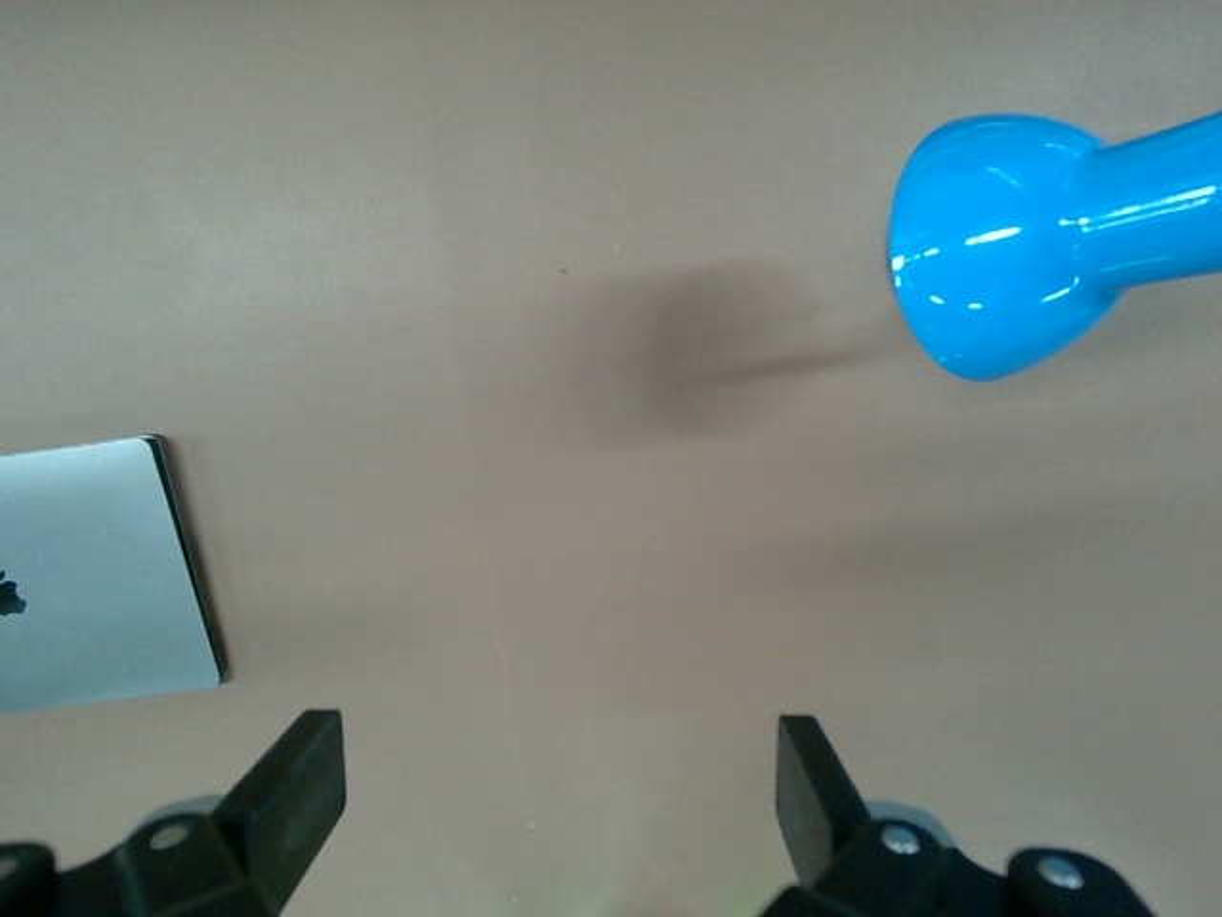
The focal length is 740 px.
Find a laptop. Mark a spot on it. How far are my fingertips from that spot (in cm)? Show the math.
Where the fingertips would meet: at (567, 730), depth ≈ 16.4 cm
Laptop: at (104, 616), depth ≈ 58.9 cm
Forward = object depth − fingertip depth = 58.9 − 16.4 = 42.5 cm
Right of the fingertips ≈ -40.1 cm
Down from the fingertips ≈ 6.5 cm
Straight-line distance = √(forward² + right² + down²) = √(42.5² + (-40.1)² + 6.5²) = 58.8 cm
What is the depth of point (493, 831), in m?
0.64
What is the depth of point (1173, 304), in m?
0.55
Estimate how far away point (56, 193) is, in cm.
53.5
